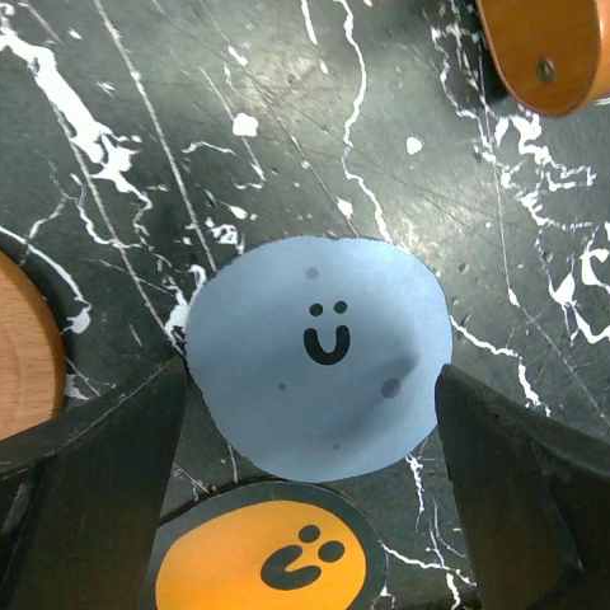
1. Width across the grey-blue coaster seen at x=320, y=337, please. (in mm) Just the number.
83
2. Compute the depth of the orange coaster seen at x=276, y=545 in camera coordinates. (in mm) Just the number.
174
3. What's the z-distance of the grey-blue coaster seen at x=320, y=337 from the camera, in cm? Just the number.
15.5
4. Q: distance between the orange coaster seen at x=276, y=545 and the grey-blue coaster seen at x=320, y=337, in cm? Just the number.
7.8
